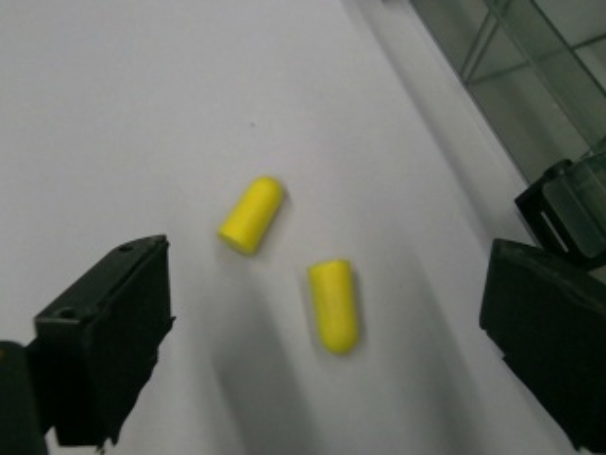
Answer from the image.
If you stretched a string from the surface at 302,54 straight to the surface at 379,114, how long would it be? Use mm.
39
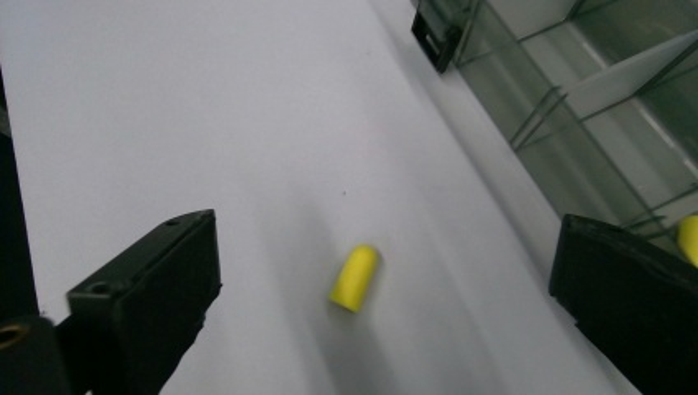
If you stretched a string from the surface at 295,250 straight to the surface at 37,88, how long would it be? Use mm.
162
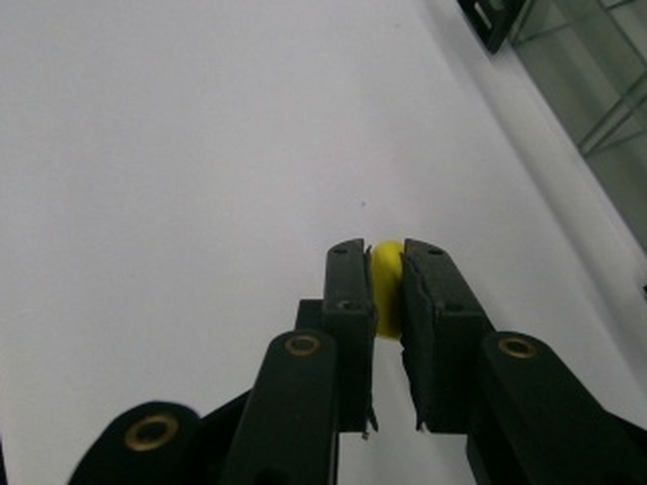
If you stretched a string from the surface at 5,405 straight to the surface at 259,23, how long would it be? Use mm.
160
